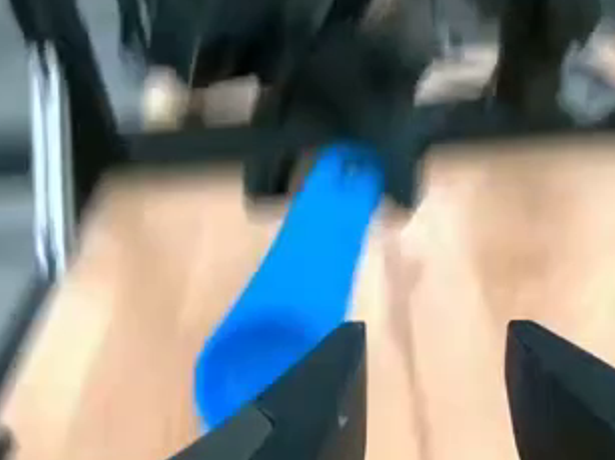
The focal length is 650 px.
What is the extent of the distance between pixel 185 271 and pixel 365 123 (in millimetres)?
212

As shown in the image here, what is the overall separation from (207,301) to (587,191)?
28.1 cm

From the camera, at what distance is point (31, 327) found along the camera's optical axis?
427 millimetres

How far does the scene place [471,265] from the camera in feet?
1.350

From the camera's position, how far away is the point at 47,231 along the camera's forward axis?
47.4 centimetres

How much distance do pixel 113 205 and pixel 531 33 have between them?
1.155 ft

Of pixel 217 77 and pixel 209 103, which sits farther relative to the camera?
pixel 209 103

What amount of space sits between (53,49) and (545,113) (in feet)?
1.242

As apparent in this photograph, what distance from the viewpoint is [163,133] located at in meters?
0.579

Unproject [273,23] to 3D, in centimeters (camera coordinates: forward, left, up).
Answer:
(29.4, 1.5, 9.3)

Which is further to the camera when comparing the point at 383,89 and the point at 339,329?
the point at 383,89

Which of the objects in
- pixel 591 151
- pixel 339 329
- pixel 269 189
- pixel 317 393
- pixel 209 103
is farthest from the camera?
pixel 209 103

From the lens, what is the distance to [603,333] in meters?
0.347

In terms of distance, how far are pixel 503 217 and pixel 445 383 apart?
0.518 feet

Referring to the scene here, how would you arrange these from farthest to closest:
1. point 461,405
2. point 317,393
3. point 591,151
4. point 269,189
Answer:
point 591,151 > point 269,189 > point 461,405 > point 317,393

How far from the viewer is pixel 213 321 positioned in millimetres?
405

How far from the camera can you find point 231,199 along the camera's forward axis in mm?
517

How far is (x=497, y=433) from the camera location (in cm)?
30.7

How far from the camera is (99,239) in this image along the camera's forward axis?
50.0 centimetres

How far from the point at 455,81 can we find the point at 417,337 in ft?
1.001

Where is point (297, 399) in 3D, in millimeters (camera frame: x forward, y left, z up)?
(75, 1, -20)

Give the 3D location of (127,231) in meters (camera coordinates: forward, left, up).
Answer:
(0.502, 0.134, -0.001)
